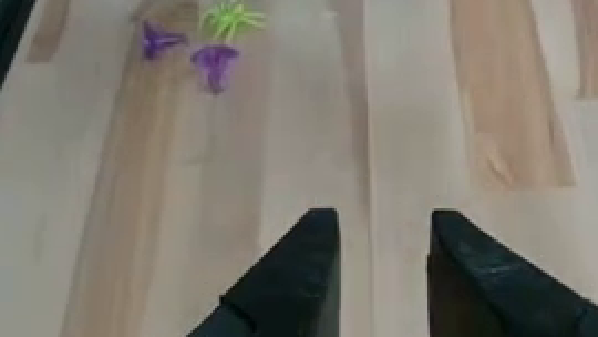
depth of the spot at (x=410, y=249): 29.2cm
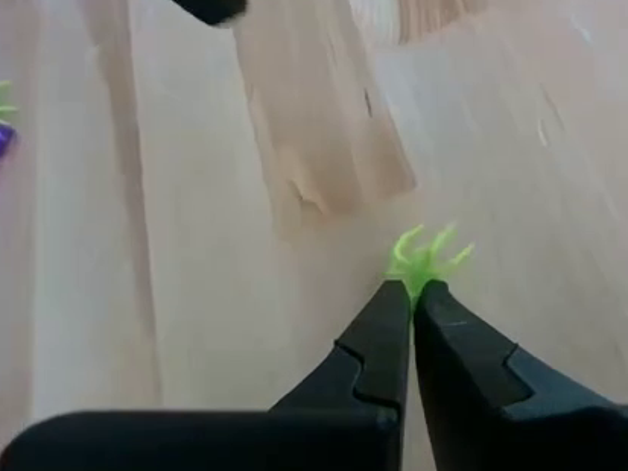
depth of the spot at (x=615, y=300): 10.5cm
